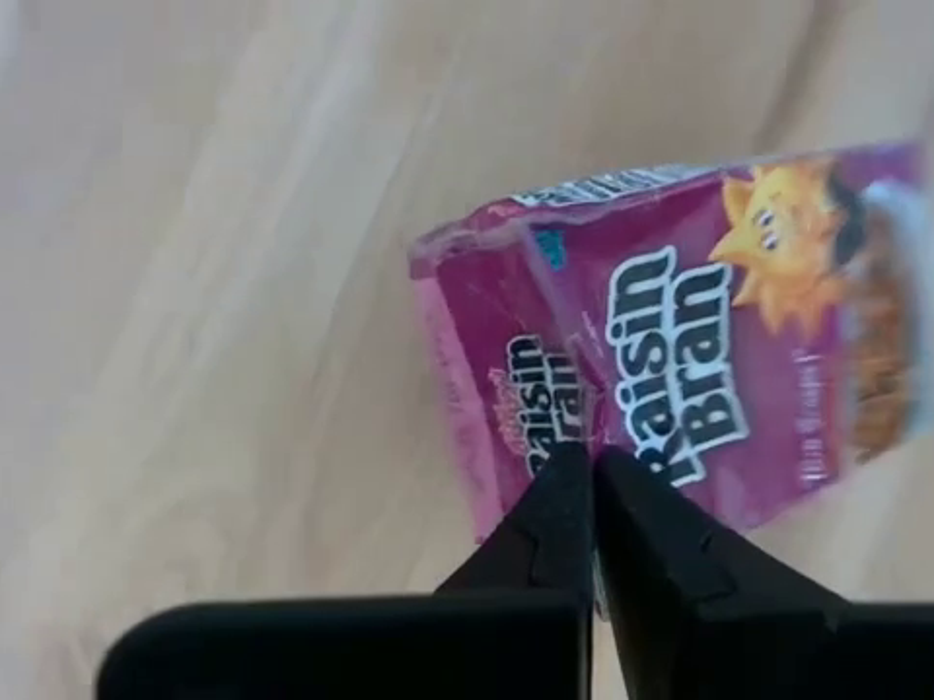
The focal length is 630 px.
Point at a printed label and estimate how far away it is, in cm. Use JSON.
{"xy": [668, 323], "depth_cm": 11.5}
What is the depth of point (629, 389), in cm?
11.3
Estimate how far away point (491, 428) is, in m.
0.118
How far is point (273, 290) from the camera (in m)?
0.160
